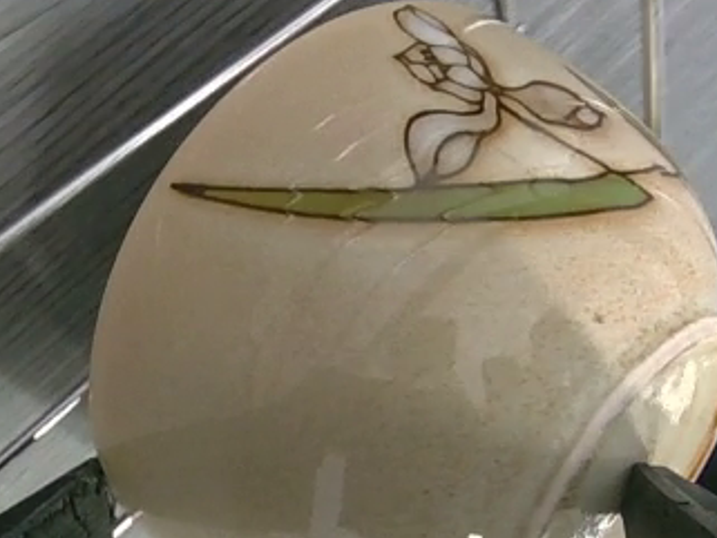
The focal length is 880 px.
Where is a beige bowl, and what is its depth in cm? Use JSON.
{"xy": [416, 298], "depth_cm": 11.0}
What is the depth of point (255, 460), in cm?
11.7
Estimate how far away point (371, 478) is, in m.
0.114
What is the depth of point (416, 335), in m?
0.110
